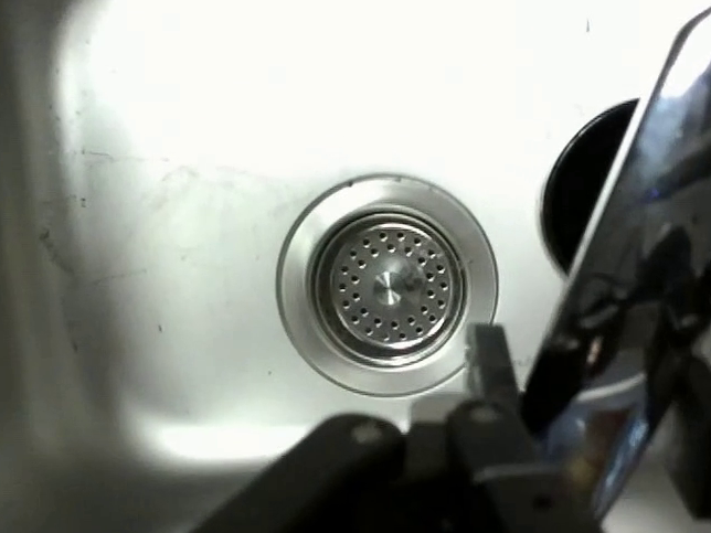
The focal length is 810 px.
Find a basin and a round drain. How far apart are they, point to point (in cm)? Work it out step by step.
Basin: pixel (83, 91), depth ≈ 44.8 cm
Round drain: pixel (388, 273), depth ≈ 45.2 cm
Offset in the image plane ≈ 19.6 cm
Depth offset = 45.2 - 44.8 = 0.4 cm
Straight-line distance = sqrt(offset in the image plane^2 + depth offset^2) = sqrt(19.6^2 + 0.4^2) = 19.6 cm
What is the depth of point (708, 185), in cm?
15.5
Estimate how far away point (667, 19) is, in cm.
42.4
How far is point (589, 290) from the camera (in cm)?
15.9
